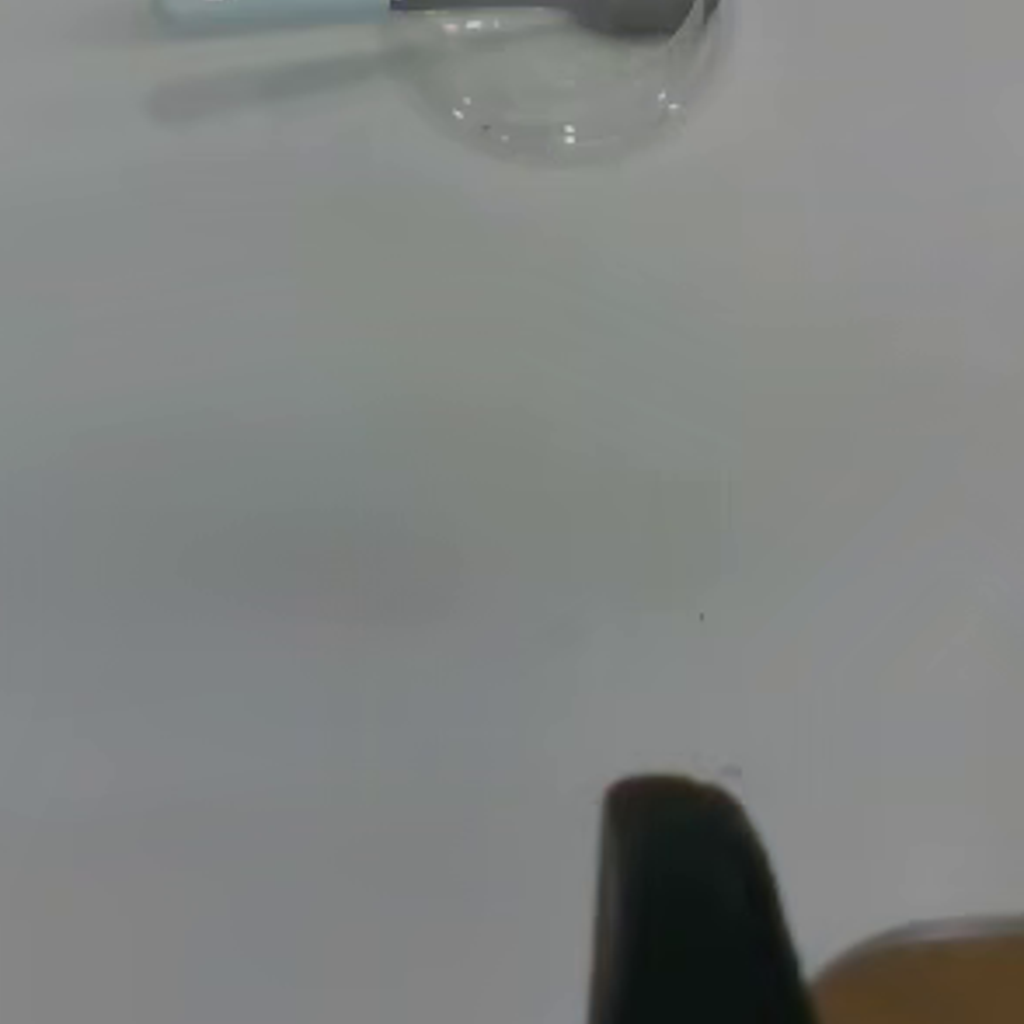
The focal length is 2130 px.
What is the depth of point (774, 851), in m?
0.464
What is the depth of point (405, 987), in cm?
45.3
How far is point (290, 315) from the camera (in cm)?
52.4
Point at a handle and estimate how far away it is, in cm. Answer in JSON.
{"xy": [200, 5], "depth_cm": 56.3}
